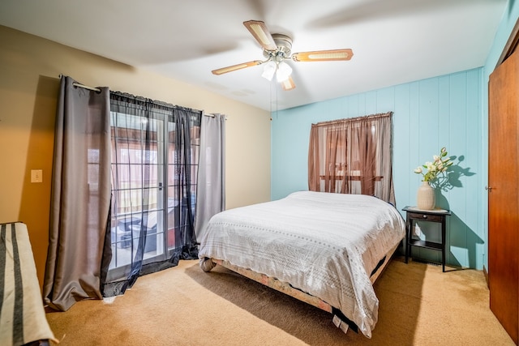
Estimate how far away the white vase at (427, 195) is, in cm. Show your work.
Opposite edges: (425, 181), (425, 210)
Physical size ~ 35.8 cm
Size in the image = 210 - 181 = 29 px
Focal length ~ 220 px
Depth = focal length * physical size / size in the image = 220 * 35.8 / 29 = 271.6 cm
